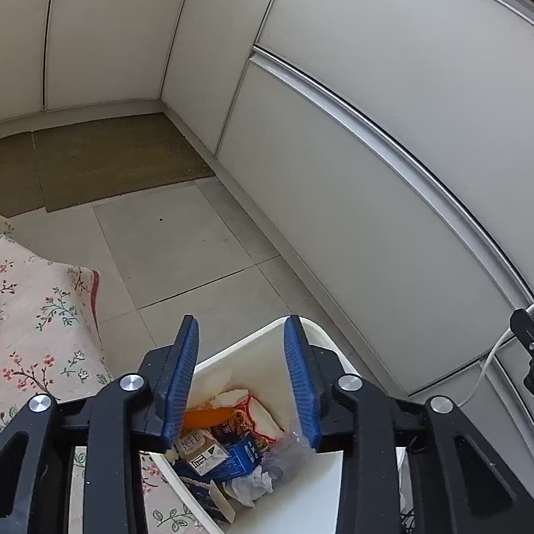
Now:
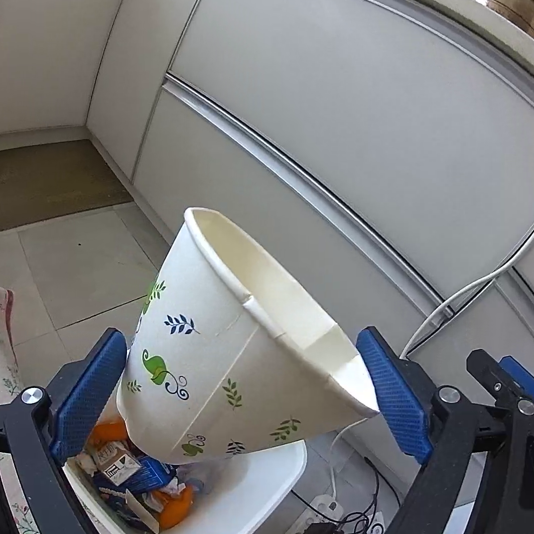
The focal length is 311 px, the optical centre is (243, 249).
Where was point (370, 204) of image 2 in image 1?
[475, 193]
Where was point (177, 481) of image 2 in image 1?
[261, 469]
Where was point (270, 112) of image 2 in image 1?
[372, 91]
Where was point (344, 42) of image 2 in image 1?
[447, 25]
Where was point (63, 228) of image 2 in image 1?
[143, 203]
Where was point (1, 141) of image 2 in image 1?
[70, 116]
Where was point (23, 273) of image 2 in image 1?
[100, 249]
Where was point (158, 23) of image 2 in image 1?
out of view
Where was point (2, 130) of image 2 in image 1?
[70, 104]
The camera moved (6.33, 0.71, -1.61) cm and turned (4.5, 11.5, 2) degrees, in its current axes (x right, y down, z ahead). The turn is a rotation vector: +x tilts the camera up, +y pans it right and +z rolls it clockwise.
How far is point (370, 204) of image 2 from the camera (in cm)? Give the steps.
Same point in image 1: (475, 193)
Lens distortion: too large to triangulate
Depth by eye ≈ 41.5 cm
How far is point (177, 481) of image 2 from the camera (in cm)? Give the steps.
Same point in image 1: (261, 469)
Lens distortion: too large to triangulate
Depth by eye ≈ 35.9 cm
